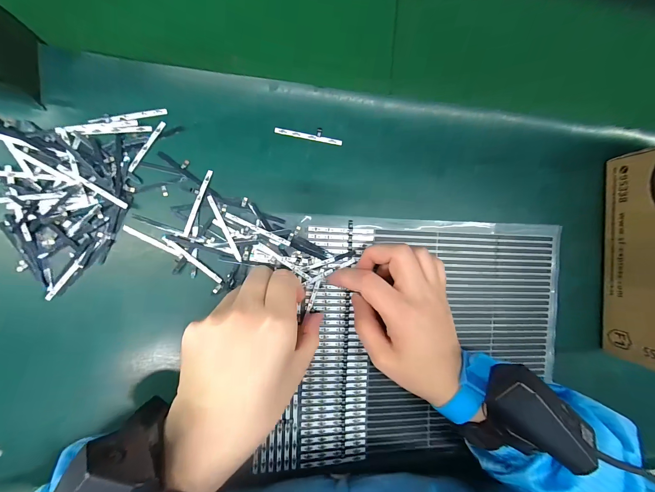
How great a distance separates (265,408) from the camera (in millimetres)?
181

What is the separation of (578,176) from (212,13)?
0.480 m

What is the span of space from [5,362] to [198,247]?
0.600ft

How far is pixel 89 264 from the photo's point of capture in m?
0.236

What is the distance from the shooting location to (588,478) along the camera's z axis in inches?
7.53

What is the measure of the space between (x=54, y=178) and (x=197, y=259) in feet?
0.406

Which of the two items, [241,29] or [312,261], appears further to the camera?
[241,29]

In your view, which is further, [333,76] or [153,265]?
[333,76]

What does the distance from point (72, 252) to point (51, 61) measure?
147 mm

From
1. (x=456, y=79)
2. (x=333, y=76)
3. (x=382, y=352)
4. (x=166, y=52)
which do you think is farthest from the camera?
(x=456, y=79)

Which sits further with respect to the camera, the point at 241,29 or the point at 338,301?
the point at 241,29

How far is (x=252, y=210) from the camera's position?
25.0 centimetres

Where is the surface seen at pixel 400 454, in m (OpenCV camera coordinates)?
(0.068, 0.194, 0.265)

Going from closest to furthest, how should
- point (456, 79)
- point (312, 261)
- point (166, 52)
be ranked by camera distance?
point (312, 261), point (166, 52), point (456, 79)

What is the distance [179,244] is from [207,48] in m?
0.306

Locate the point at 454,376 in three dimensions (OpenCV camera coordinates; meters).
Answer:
(0.099, 0.101, 0.222)

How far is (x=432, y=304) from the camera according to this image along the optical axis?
222 mm

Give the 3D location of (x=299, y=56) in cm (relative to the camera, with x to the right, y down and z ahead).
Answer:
(-4.2, -28.6, 43.2)

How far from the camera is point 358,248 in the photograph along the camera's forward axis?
0.854 feet

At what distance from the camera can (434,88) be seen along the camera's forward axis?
66.5cm

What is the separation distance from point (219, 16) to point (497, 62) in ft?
1.674

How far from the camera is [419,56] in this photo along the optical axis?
2.202 feet

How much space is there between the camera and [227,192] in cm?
24.6
